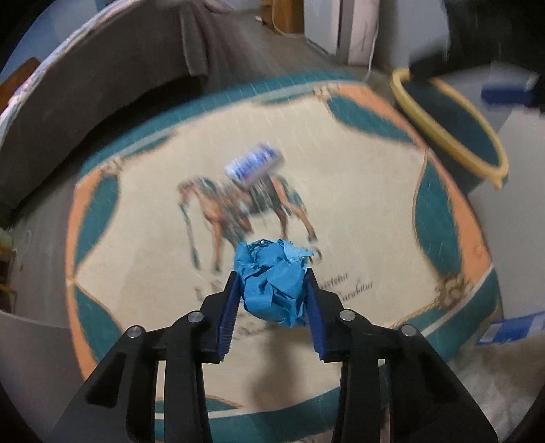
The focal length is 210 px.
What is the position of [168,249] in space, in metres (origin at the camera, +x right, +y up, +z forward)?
(-0.101, -0.024, 0.184)

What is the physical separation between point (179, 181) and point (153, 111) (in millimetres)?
724

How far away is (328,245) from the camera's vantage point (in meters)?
0.18

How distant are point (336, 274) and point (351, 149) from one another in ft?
0.46

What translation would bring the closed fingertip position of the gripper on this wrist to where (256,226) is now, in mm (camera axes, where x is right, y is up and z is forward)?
(-15, 33, 59)

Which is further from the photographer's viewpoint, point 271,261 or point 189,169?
point 189,169

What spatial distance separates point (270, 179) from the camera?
208mm

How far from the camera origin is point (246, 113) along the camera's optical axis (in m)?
0.25

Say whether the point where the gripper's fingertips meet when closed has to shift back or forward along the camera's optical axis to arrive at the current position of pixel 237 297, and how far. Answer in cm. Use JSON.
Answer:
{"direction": "back", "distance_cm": 2.2}

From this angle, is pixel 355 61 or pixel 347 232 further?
pixel 355 61

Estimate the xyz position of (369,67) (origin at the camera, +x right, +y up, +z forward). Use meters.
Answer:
(0.478, 0.783, 0.747)

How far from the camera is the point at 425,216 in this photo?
0.559ft

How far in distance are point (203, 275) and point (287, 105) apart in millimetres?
232

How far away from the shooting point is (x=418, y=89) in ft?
0.92

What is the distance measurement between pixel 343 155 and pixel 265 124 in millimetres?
101

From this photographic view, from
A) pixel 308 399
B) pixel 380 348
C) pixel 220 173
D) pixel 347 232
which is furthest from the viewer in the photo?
pixel 220 173

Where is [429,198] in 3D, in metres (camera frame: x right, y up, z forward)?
(0.167, 0.029, 0.177)

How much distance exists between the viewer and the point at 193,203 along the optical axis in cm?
20.4

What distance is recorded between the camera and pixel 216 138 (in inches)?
9.27

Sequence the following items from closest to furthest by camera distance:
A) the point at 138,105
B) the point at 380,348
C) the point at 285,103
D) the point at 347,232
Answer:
the point at 380,348 → the point at 347,232 → the point at 285,103 → the point at 138,105

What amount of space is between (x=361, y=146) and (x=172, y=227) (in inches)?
8.81

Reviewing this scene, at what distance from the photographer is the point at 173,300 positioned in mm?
164

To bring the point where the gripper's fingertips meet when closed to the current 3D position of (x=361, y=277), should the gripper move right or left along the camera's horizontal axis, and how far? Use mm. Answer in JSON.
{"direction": "right", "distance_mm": 74}

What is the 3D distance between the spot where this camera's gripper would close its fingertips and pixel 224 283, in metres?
0.06

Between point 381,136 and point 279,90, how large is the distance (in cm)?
15.5

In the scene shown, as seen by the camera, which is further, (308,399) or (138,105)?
(138,105)

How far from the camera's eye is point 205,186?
211mm
